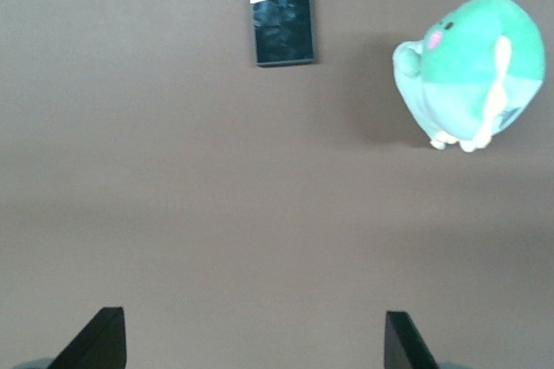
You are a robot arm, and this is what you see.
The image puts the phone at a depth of 533 millimeters.
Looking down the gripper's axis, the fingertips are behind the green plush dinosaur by 223 millimeters.
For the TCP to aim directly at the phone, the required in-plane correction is 9 millimeters to the right and 194 millimeters up.
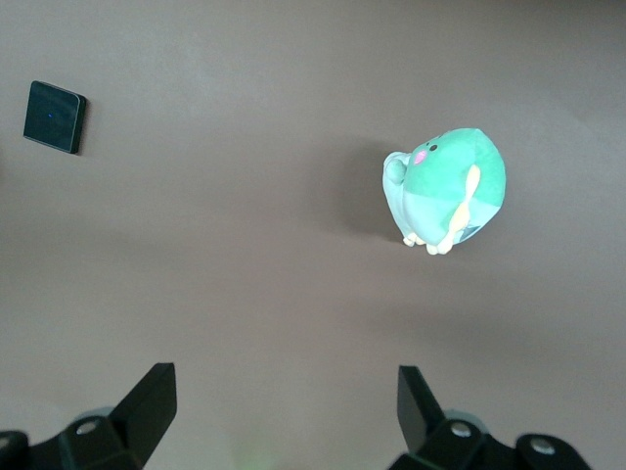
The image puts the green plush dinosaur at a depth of 379 millimeters.
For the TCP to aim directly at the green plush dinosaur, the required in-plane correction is 142 millimeters to the right and 82 millimeters up.
